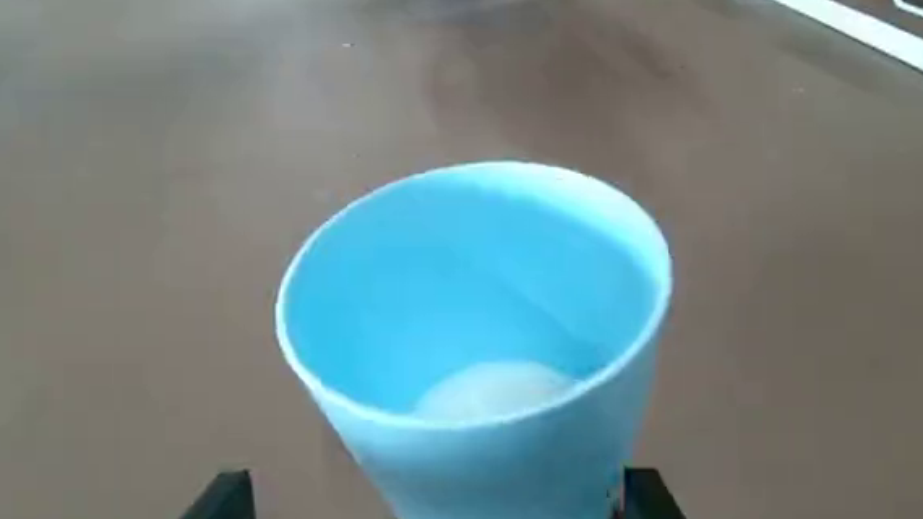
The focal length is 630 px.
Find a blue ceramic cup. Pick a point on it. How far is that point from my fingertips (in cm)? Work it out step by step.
Where the fingertips would meet: at (444, 474), depth ≈ 15.6 cm
Blue ceramic cup: at (515, 266), depth ≈ 16.5 cm
Ahead = object depth - fingertip depth = 16.5 - 15.6 = 0.9 cm
Right of the fingertips ≈ 1.8 cm
Down from the fingertips ≈ -5.1 cm
Straight-line distance = √(ahead² + right² + down²) = √(0.9² + 1.8² + (-5.1)²) = 5.5 cm
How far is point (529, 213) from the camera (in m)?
0.156
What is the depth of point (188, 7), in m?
0.639
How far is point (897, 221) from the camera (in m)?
0.242
